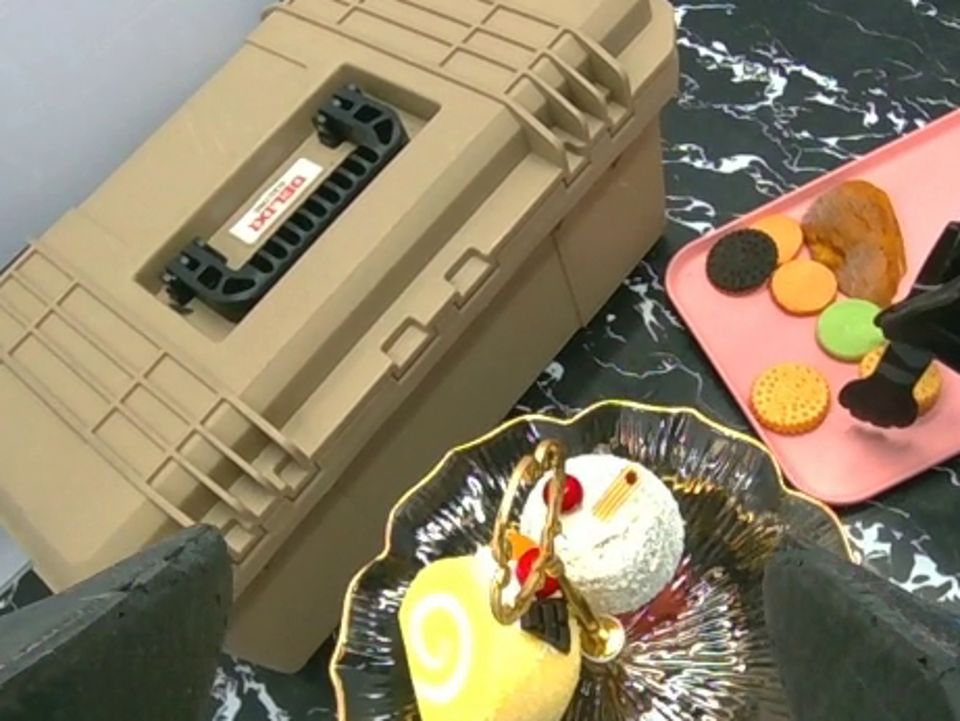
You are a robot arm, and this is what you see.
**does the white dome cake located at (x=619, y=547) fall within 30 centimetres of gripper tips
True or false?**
True.

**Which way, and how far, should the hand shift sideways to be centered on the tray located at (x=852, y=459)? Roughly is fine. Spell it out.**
Right by twenty-one centimetres.

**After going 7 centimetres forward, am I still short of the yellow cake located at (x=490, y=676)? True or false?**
False.

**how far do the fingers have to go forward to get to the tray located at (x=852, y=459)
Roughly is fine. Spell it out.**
Twenty-six centimetres.

